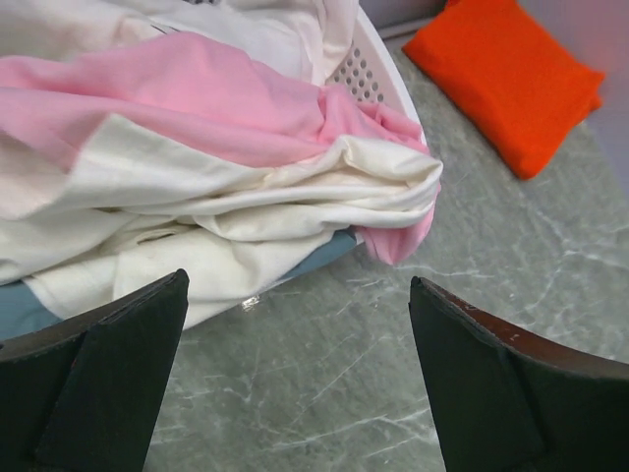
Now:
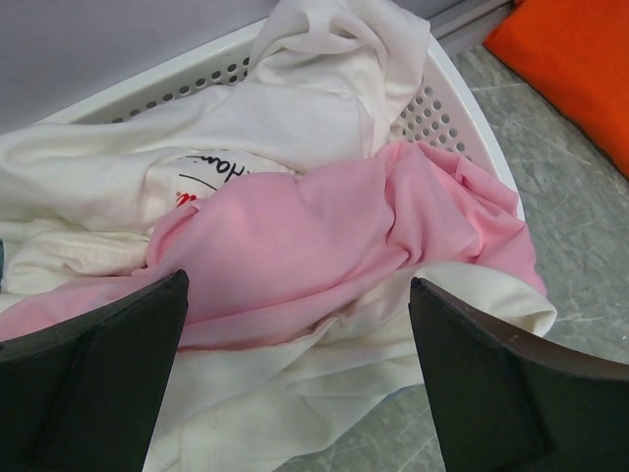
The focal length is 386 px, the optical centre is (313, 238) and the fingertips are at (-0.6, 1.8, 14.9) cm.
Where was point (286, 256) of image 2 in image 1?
[235, 92]
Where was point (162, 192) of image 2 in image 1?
[134, 39]
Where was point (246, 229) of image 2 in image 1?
[205, 60]
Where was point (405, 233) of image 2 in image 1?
[333, 129]
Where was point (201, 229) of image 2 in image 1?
[169, 44]
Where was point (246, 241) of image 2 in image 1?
[204, 67]
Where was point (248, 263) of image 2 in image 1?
[204, 83]
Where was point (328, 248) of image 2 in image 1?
[270, 103]
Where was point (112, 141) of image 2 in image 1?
out of view
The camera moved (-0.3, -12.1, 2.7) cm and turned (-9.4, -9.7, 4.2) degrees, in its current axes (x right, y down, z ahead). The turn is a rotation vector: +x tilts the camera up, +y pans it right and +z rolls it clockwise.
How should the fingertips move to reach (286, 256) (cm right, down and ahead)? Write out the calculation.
Same point in image 1: (235, 92)
Lens distortion: small
With the camera's turn undone = (235, 92) rotated by (9.4, 9.7, -4.2) degrees = (285, 23)
Disparity in y = 23 − 256 = -233 px
Pixels from centre = 23 − 238 = -215 px
Depth = (focal length × move down − pixels from centre × move ahead) ÷ disparity = (386 × (-12.1) − (-215) × 2.7) ÷ (-233) = (-4670.6 − (-580.5)) ÷ (-233) = -4090.1 ÷ (-233) = 17.6 cm
Right of the camera = (x − centre x) × depth ÷ focal length = (286 − 313) × 17.6 ÷ 386 = -1.2 cm
Down from the camera = (y − centre y) × depth ÷ focal length = (256 − 238) × 17.6 ÷ 386 = 0.8 cm
Offset = (right, down, depth) − fingertips = (-1.2, 0.8, 17.6) − (-0.6, 1.8, 14.9) = (-0.6, -1.0, 2.7) cm
Between the fingers? no
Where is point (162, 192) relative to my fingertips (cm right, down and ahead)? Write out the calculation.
Same point in image 1: (134, 39)
Lens distortion: small
With the camera's turn undone = (134, 39) rotated by (9.4, 9.7, -4.2) degrees = (178, -19)
Disparity in y = -19 − 192 = -211 px
Pixels from centre = -19 − 238 = -257 px
Depth = (focal length × move down − pixels from centre × move ahead) ÷ disparity = (386 × (-12.1) − (-257) × 2.7) ÷ (-211) = (-4670.6 − (-693.9)) ÷ (-211) = -3976.7 ÷ (-211) = 18.8 cm
Right of the camera = (x − centre x) × depth ÷ focal length = (162 − 313) × 18.8 ÷ 386 = -7.4 cm
Down from the camera = (y − centre y) × depth ÷ focal length = (192 − 238) × 18.8 ÷ 386 = -2.2 cm
Offset = (right, down, depth) − fingertips = (-7.4, -2.2, 18.8) − (-0.6, 1.8, 14.9) = (-6.8, -4.0, 3.9) cm
Between the fingers? no
